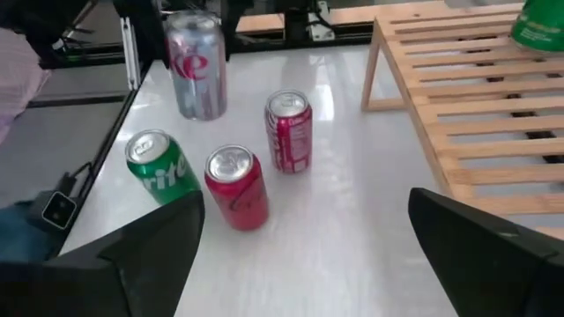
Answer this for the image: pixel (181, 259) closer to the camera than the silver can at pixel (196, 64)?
yes
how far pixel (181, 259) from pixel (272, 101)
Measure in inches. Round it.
About 12 inches, straight-line.
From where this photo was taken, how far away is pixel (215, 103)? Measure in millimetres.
About 358 millimetres from the camera.
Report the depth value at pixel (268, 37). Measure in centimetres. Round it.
Pixel (268, 37) sits about 69 centimetres away.
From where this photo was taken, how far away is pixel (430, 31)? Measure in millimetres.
The depth is 373 millimetres.
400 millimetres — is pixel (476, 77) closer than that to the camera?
yes
